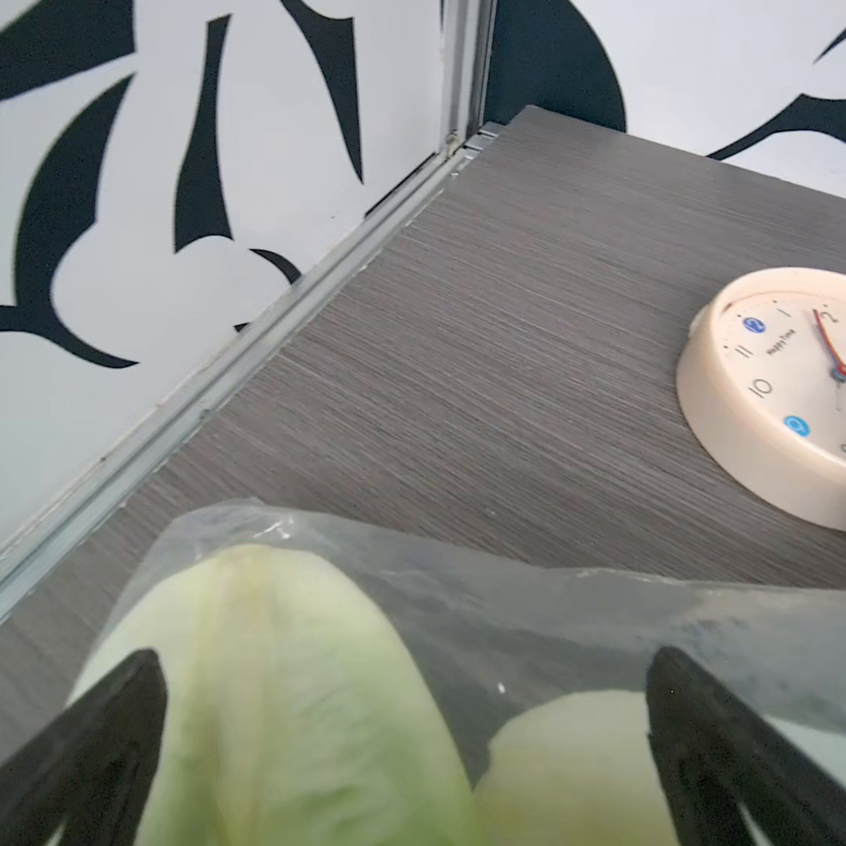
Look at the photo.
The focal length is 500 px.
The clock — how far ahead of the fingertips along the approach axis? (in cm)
14.4 centimeters.

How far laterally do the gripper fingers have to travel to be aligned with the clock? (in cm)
19.3 centimeters right.

